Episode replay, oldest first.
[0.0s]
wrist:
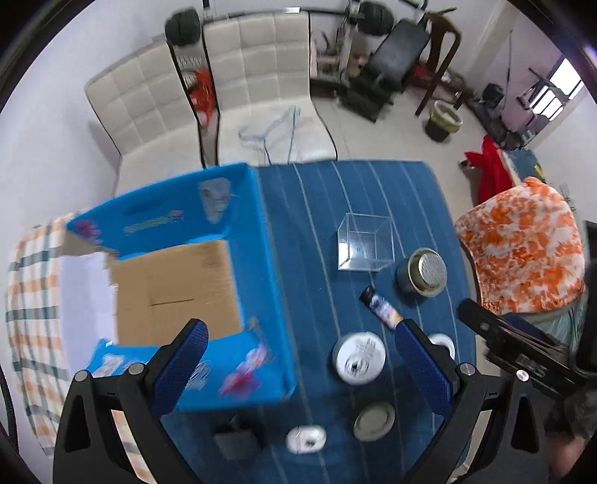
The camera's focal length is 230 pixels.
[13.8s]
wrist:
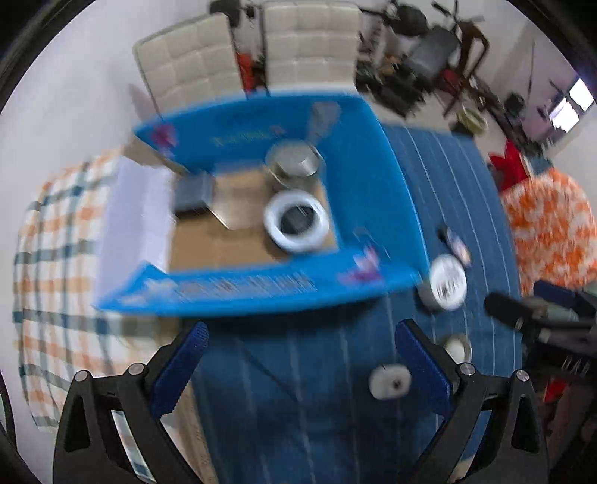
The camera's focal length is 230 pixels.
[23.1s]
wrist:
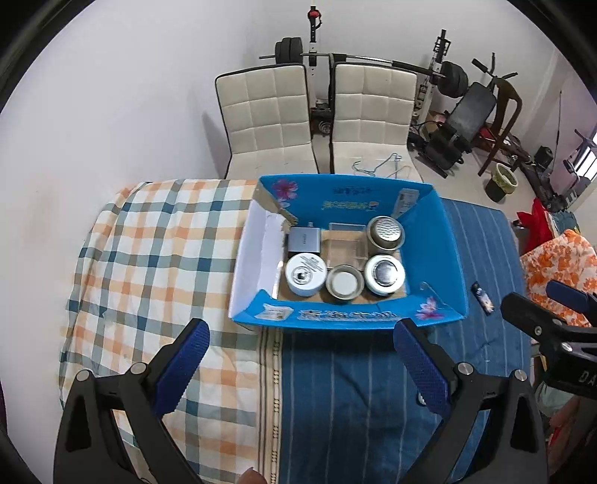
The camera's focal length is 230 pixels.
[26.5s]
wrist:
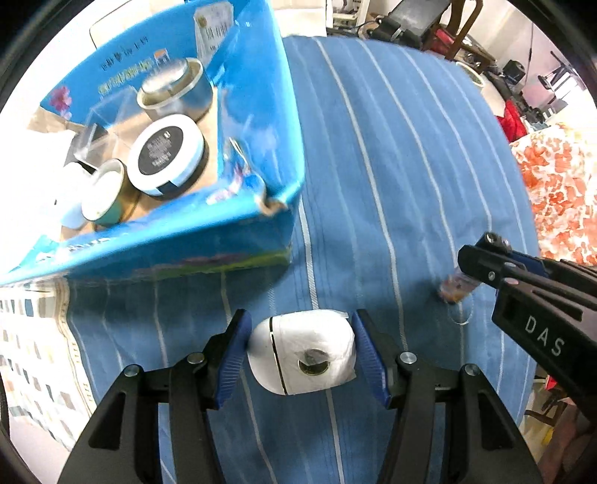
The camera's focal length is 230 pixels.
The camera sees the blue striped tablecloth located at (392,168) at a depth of 8.1 in.
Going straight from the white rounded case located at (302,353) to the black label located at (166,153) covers 7.5 in.
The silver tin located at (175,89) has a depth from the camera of 5.7 in.
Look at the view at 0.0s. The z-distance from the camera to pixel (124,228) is 10.7 in.
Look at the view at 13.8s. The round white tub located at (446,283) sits 10.1 in from the camera.
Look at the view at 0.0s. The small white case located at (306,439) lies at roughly 9.2 in from the camera.
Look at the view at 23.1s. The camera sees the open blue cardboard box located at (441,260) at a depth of 12.7 in.
